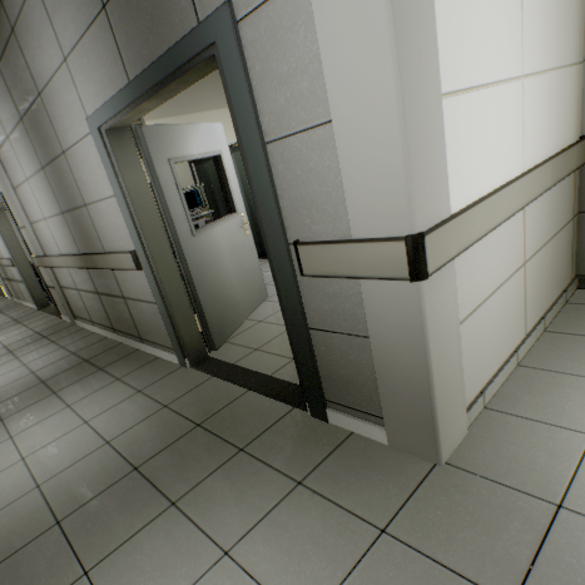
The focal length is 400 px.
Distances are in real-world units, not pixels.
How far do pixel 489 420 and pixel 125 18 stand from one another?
2.99 metres

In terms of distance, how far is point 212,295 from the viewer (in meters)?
3.87

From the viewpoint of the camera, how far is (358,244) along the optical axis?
1.77m

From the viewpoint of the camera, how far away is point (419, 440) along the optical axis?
1.98 m

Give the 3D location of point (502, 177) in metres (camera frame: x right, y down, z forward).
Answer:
(1.07, -0.58, 2.22)

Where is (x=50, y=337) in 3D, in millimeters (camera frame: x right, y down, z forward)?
(-3693, 700, 5803)

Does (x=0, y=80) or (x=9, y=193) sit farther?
(x=9, y=193)

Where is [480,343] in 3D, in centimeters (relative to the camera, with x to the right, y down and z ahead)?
(100, 29, 222)

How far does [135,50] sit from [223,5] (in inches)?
33.9

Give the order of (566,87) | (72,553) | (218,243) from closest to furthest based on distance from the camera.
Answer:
(72,553)
(566,87)
(218,243)

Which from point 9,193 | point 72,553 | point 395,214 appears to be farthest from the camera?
point 9,193

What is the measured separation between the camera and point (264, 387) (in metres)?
2.96

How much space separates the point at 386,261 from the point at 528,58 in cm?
148

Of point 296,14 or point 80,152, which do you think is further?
point 80,152

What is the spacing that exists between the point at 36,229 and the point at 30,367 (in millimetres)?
2032

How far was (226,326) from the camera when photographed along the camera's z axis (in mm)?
4030

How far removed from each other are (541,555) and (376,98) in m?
1.76

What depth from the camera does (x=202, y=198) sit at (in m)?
6.33

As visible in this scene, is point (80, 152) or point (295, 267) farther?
point (80, 152)

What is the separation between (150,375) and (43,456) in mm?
1150

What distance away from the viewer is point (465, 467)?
6.26 ft

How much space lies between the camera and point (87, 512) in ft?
6.92

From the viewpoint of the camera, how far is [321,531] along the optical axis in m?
1.71
